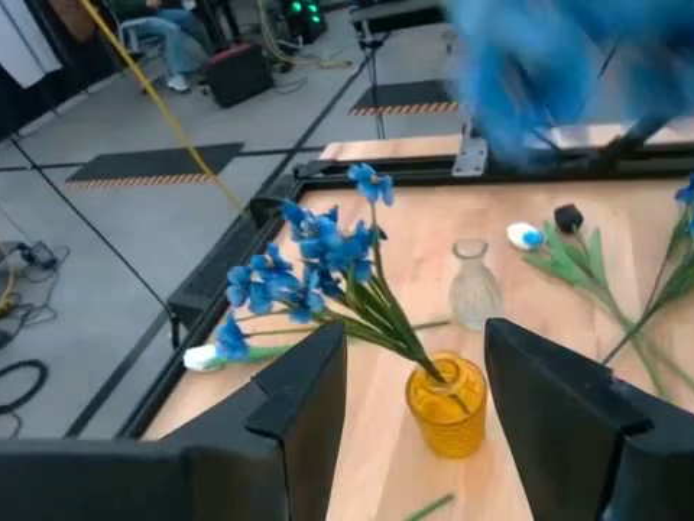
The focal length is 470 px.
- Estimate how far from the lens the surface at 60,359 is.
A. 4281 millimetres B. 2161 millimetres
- B. 2161 millimetres
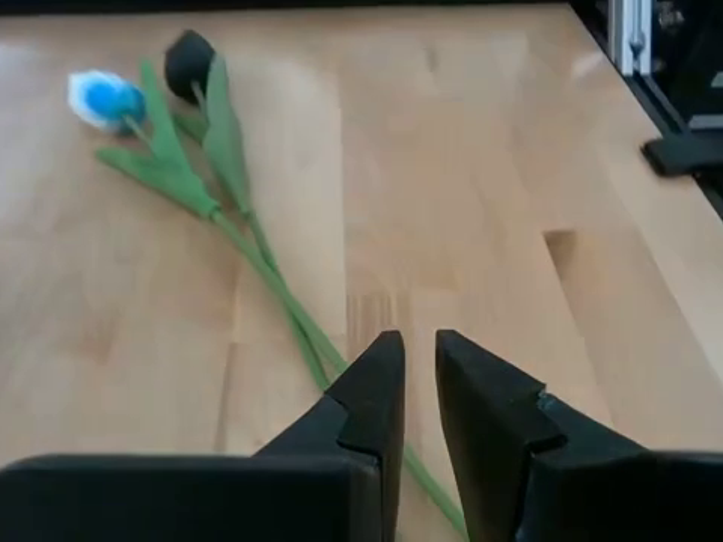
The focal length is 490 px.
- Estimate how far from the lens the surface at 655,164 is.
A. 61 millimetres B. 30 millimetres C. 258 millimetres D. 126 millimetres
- C. 258 millimetres
